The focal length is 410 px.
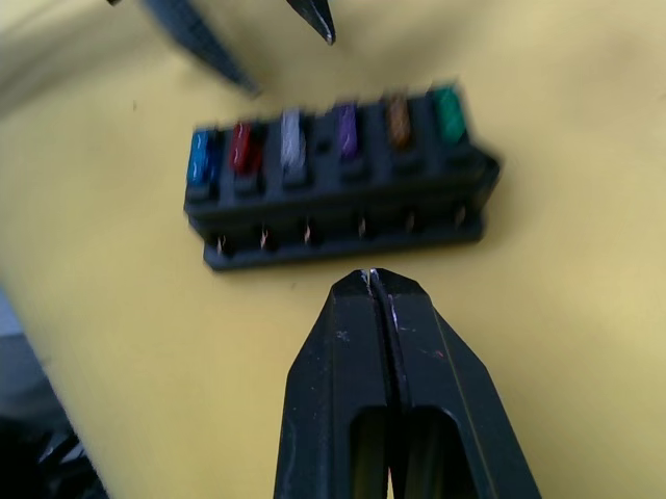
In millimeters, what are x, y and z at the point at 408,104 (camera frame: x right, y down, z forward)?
(23, -44, 125)

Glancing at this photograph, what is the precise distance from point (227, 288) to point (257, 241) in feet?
0.069

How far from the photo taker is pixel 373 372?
0.060m

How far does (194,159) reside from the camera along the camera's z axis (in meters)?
0.130

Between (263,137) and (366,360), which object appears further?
(263,137)

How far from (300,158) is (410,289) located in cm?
6.1

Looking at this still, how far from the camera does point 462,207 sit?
12.2cm

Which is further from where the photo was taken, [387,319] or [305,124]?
[305,124]

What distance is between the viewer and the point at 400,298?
2.98 inches

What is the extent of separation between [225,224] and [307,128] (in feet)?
0.131

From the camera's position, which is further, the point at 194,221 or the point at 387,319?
the point at 194,221

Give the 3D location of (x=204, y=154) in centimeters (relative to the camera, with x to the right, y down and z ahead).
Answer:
(-4.1, -3.0, 13.0)

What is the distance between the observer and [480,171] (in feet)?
0.374

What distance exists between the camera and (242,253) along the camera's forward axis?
136 millimetres

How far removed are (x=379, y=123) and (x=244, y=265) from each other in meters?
0.063

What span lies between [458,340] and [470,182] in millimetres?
60

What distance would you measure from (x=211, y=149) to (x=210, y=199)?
0.061 feet

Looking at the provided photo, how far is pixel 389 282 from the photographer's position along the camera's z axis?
85mm

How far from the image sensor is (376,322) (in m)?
0.070

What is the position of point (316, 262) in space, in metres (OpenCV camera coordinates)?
(-0.005, 0.005, 0.139)

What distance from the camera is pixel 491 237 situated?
0.426 ft
